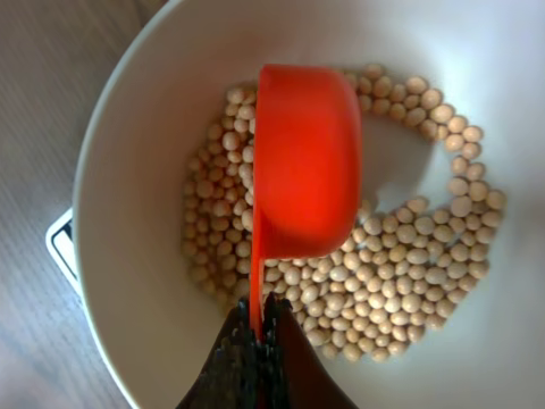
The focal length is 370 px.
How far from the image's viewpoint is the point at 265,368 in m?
0.069

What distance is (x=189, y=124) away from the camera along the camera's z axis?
0.509ft

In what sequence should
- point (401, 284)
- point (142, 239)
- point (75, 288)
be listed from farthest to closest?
point (75, 288)
point (401, 284)
point (142, 239)

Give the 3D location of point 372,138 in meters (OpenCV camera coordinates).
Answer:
(0.045, -0.030, 0.171)

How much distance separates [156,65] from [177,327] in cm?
10.2

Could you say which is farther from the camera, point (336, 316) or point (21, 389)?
point (21, 389)

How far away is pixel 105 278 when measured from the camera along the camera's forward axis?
12.6 centimetres

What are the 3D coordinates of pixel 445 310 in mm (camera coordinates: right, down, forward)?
(74, 45, 162)

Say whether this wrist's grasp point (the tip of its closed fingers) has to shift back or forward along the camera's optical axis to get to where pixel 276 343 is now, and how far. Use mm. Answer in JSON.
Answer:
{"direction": "back", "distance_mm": 24}

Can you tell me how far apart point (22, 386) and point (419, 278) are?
0.901 ft

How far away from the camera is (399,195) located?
0.566ft

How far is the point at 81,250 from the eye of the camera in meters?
0.116

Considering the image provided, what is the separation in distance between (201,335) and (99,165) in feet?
0.280

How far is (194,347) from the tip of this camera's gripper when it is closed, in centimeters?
6.8

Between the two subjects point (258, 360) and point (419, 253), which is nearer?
point (258, 360)

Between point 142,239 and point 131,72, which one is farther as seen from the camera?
point 142,239

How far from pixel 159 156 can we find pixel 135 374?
8.2 cm

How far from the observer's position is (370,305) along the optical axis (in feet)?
0.566

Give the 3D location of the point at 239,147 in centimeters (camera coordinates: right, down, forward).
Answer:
(-1.6, -2.6, 16.9)

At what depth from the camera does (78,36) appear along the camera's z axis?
20.3cm

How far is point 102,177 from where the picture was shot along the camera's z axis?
0.396 feet

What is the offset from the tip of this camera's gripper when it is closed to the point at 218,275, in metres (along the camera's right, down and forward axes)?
(-0.020, 0.000, 0.083)

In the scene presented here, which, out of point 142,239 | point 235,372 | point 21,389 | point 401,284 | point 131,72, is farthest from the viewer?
point 21,389

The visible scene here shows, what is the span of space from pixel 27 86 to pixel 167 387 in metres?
0.194

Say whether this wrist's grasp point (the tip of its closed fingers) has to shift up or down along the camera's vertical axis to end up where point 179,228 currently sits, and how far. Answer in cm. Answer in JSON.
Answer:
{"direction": "up", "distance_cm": 2.3}

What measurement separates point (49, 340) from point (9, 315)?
0.110ft

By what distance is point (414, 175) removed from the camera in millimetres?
171
